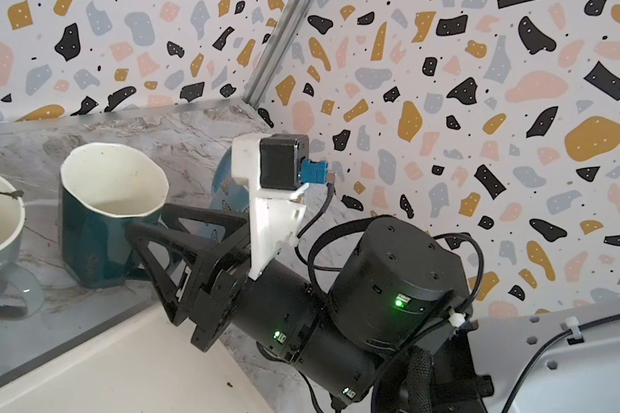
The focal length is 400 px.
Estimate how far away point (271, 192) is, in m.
0.258
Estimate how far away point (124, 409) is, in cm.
32.6
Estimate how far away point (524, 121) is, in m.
0.615
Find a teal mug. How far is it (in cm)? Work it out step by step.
Position in the image: (113, 185)
Opposite edges: (110, 286), (116, 144)
Size in the image = sqrt((116 - 110)^2 + (286 - 144)^2) = 142 px
Real size ≈ 12.2 cm
Depth = focal length * real size / size in the image = 400 * 12.2 / 142 = 34.4 cm
